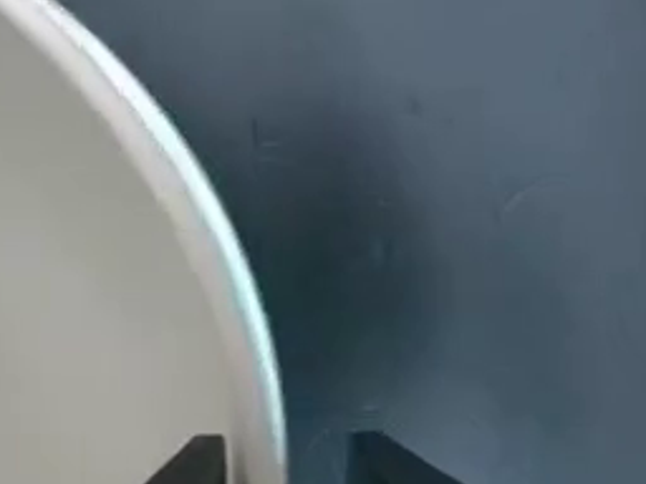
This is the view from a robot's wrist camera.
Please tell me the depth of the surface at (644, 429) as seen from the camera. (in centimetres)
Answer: It's roughly 17.3 centimetres from the lens.
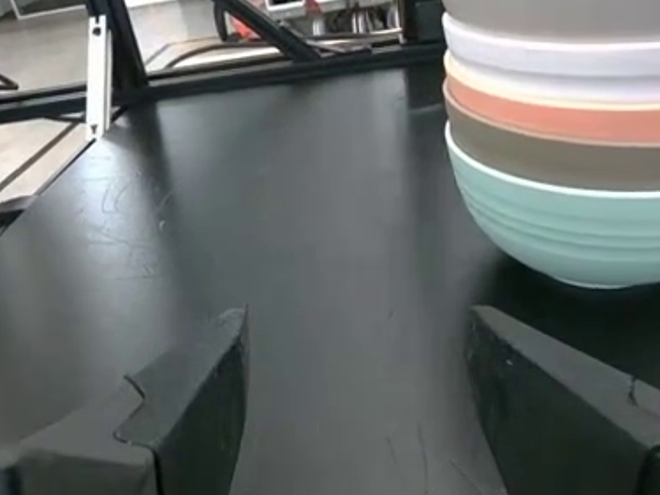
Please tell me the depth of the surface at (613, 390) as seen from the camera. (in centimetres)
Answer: It's roughly 7.3 centimetres from the lens.
